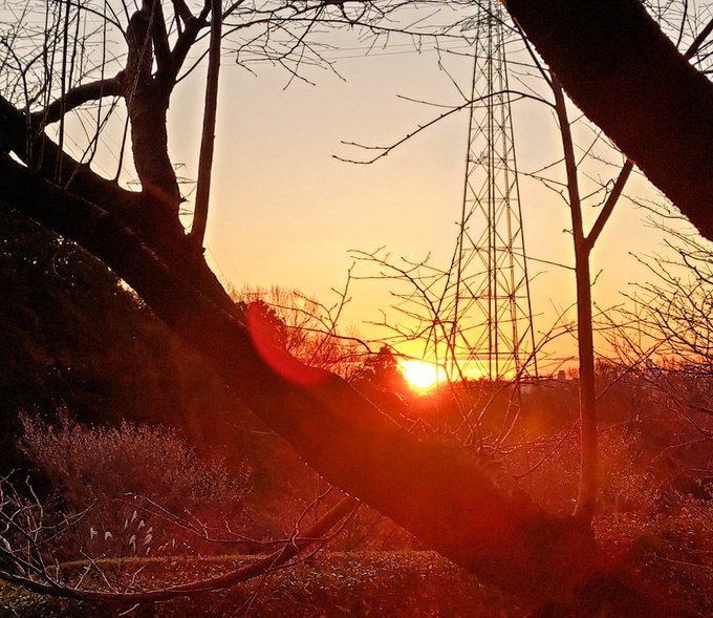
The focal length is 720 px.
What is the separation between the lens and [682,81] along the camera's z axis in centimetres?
113

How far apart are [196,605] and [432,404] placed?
16.6 feet

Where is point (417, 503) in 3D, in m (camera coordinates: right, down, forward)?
(0.14, 0.44, 1.64)

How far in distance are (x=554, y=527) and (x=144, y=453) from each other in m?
13.6

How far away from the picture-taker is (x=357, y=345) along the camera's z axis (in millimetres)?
2262

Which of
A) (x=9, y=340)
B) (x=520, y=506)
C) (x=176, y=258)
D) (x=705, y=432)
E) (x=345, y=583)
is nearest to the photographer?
(x=520, y=506)

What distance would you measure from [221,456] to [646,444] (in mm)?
10057

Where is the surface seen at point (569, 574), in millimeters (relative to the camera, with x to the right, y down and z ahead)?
(496, 616, 1667)

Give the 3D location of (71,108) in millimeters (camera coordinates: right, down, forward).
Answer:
(-1004, -706, 2531)

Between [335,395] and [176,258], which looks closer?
[335,395]

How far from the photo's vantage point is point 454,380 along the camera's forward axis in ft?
7.68

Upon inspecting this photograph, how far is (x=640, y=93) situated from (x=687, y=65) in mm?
88

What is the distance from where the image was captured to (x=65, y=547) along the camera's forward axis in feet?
39.0

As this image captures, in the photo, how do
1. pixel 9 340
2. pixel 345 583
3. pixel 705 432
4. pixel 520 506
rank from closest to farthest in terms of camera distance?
1. pixel 520 506
2. pixel 705 432
3. pixel 345 583
4. pixel 9 340

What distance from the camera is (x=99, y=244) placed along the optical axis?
1846 millimetres

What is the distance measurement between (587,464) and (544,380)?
0.36 m

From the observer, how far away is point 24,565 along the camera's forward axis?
214cm

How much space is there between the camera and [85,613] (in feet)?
21.1

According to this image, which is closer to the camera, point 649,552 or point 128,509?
point 649,552

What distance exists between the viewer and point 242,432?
19078 millimetres

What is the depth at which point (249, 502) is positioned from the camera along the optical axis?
16375 mm

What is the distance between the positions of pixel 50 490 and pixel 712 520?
13.0m

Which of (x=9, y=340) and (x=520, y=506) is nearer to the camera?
(x=520, y=506)
